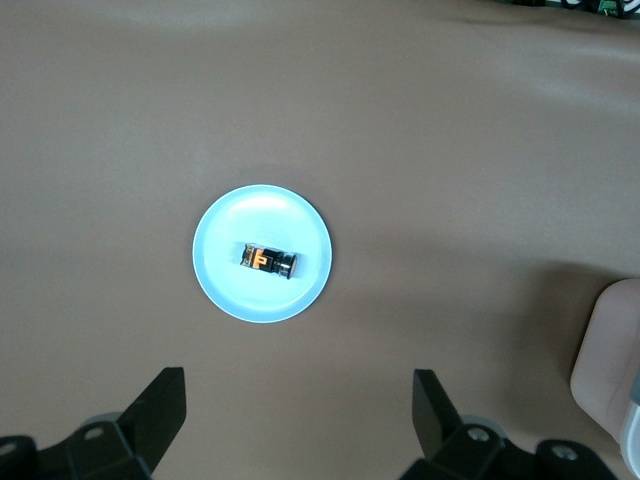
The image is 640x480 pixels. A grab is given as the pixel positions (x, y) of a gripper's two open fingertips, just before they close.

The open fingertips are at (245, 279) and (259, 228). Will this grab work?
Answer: Yes

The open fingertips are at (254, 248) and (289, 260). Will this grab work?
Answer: No

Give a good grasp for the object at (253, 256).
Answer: [[266, 275], [274, 240]]

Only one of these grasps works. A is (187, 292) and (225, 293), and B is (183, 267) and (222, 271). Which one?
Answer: B

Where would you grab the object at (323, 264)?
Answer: [[193, 277], [217, 274]]

